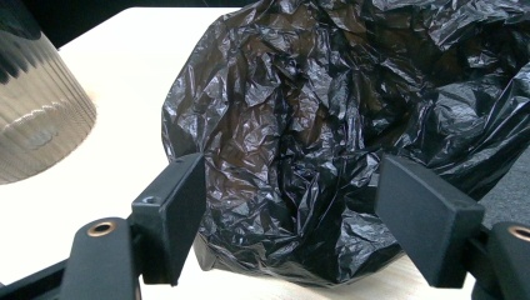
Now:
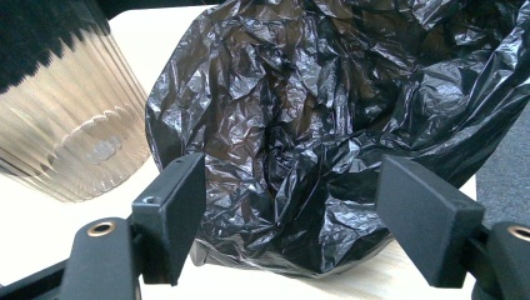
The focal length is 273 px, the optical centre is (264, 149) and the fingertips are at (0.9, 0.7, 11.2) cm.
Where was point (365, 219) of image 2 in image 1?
[382, 232]
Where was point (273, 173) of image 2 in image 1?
[288, 182]
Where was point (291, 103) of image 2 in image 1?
[304, 112]
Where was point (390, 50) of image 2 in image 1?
[400, 66]
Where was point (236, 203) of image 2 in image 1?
[255, 211]
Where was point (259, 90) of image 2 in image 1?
[274, 99]
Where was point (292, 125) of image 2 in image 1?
[302, 134]
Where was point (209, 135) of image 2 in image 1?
[225, 141]
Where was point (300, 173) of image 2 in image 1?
[321, 185]
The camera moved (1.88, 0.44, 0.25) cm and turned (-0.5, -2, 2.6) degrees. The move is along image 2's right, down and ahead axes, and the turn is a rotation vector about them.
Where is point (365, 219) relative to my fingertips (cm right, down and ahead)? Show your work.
Match in image 1: (382, 232)
Lens distortion: small
With the camera's turn undone = (382, 232) rotated by (0.5, 2, -2.6) degrees = (397, 225)
Shift in x = 397 - 365 = 32 px
Pixels from centre = 397 - 264 = 133 px
Depth = (focal length · move right - pixels from centre · move ahead) / shift = (273 · 1.88 - 133 · 0.25) / 32 = (513.24 - 33.25) / 32 = 479.99 / 32 = 15.0 cm
Right of the camera = (x - centre x) · depth / focal length = (365 - 264) · 15.0 / 273 = 5.5 cm
Down from the camera = (y - centre y) · depth / focal length = (219 - 149) · 15.0 / 273 = 3.8 cm
From the fingertips = (right, down, depth) - fingertips = (5.5, 3.8, 15.0) - (0.9, 0.7, 11.2) = (4.6, 3.1, 3.8) cm
Between the fingers? no
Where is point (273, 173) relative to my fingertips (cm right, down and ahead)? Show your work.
Match in image 1: (288, 182)
Lens distortion: small
With the camera's turn undone = (288, 182) rotated by (0.5, 2, -2.6) degrees = (299, 178)
Shift in x = 299 - 273 = 26 px
Pixels from centre = 299 - 264 = 35 px
Depth = (focal length · move right - pixels from centre · move ahead) / shift = (273 · 1.88 - 35 · 0.25) / 26 = (513.24 - 8.75) / 26 = 504.49 / 26 = 19.4 cm
Right of the camera = (x - centre x) · depth / focal length = (273 - 264) · 19.4 / 273 = 0.6 cm
Down from the camera = (y - centre y) · depth / focal length = (173 - 149) · 19.4 / 273 = 1.7 cm
From the fingertips = (right, down, depth) - fingertips = (0.6, 1.7, 19.4) - (0.9, 0.7, 11.2) = (-0.3, 1.0, 8.2) cm
Between the fingers? no
